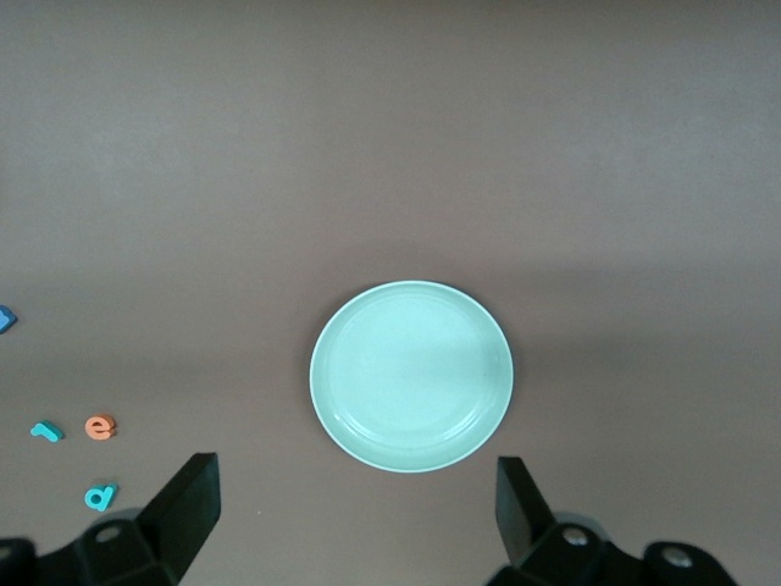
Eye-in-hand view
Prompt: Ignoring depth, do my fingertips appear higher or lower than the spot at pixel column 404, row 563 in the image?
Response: Higher

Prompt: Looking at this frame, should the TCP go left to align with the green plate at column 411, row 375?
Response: No

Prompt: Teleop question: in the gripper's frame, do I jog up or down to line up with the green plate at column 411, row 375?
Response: Down

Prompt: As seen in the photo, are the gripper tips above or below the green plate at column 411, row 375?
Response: Below

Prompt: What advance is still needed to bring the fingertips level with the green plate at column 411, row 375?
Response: 312 mm

